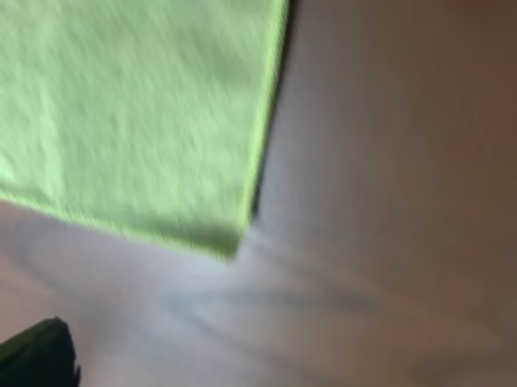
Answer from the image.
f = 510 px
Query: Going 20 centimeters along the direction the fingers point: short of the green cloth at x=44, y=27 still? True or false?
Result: false
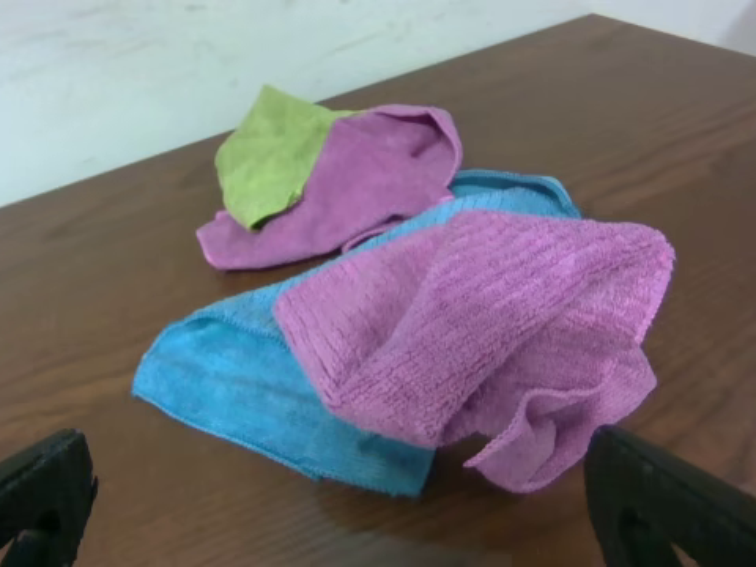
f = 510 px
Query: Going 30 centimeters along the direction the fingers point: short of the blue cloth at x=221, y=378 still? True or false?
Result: false
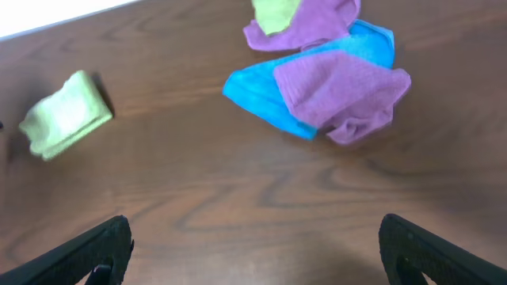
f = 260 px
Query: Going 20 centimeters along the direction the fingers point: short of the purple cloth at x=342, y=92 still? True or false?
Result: true
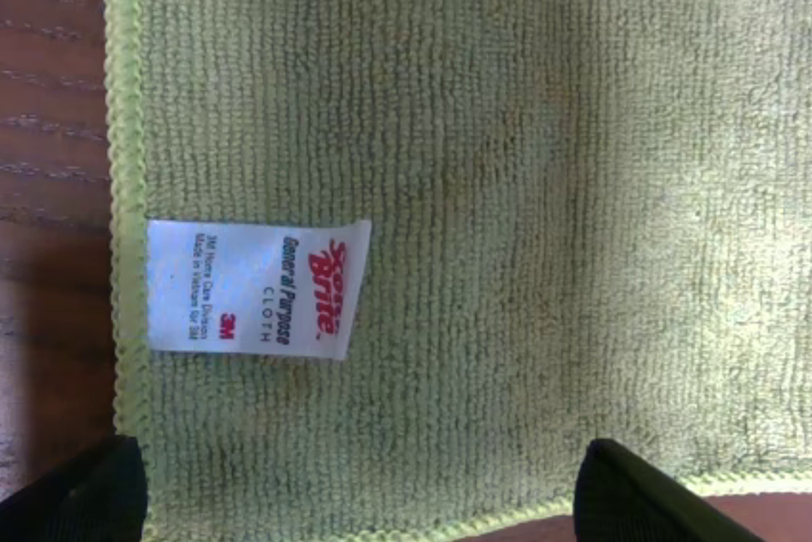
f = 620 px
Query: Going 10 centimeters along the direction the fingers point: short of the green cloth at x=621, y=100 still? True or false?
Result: false
